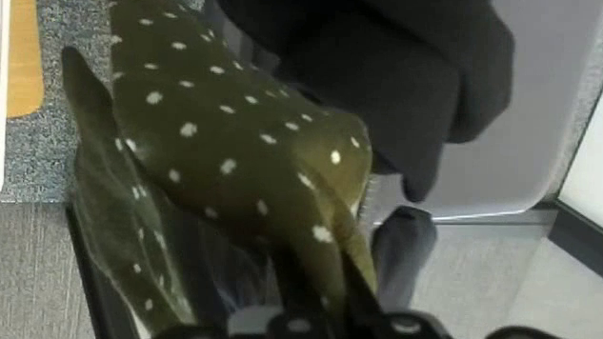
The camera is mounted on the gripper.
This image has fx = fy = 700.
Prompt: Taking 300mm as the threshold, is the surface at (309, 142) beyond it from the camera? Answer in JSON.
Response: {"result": false}

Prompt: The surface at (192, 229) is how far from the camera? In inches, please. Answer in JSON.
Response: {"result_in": 6.5}

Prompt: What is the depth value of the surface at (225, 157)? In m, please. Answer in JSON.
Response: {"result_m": 0.159}

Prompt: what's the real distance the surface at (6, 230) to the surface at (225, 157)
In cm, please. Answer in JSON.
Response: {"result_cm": 147.1}

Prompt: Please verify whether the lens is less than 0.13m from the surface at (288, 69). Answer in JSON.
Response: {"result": false}

